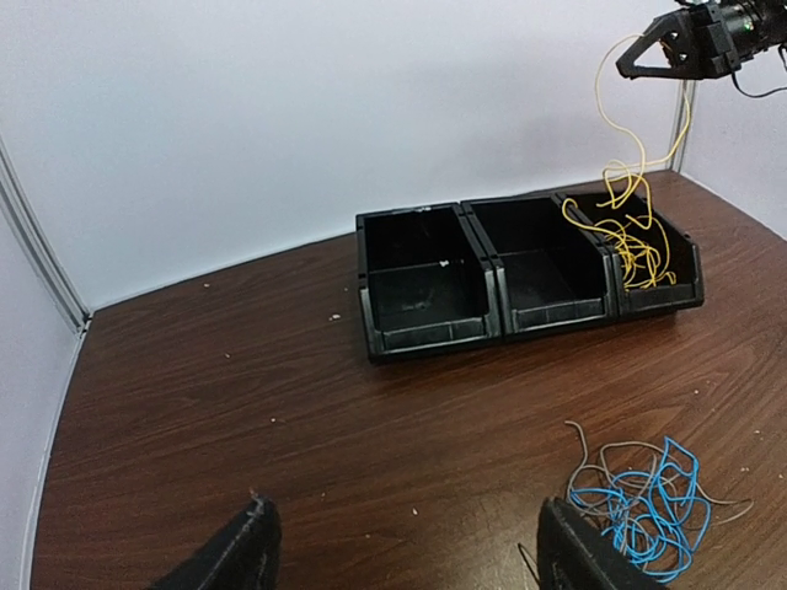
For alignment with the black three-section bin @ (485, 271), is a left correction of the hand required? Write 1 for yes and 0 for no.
0
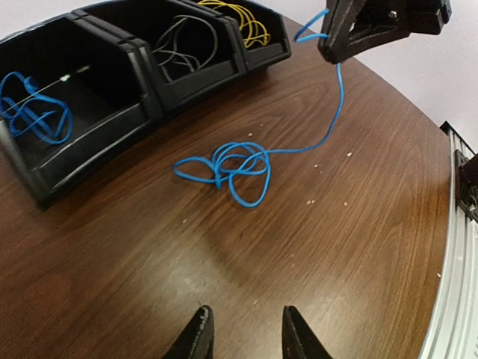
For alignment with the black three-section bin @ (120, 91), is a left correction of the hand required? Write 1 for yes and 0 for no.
1
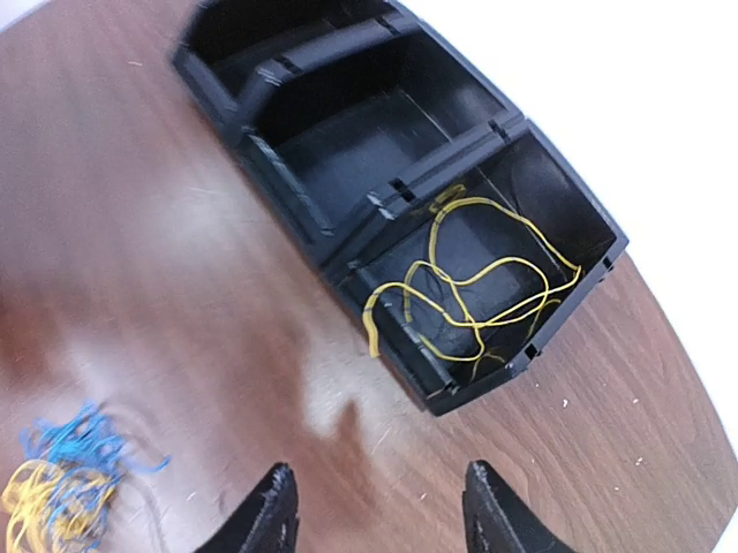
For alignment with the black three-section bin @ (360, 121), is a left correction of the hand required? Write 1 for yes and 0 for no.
1
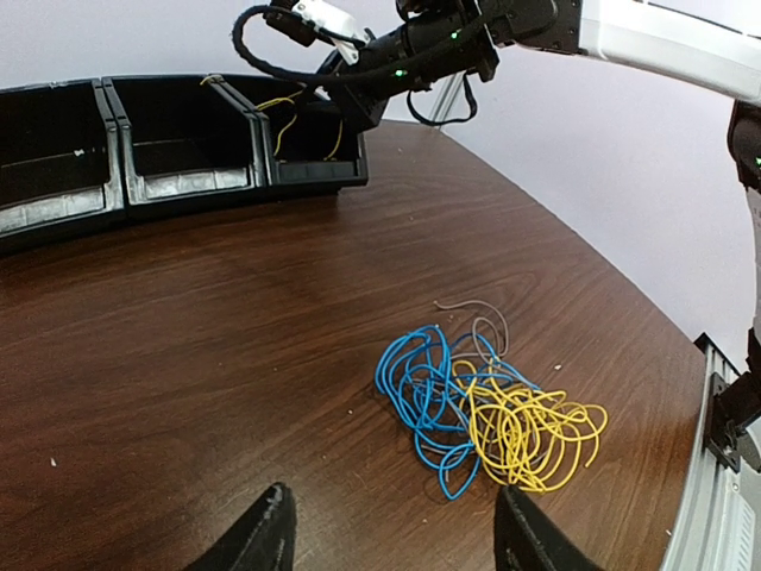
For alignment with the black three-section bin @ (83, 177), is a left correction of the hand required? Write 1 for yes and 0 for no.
1
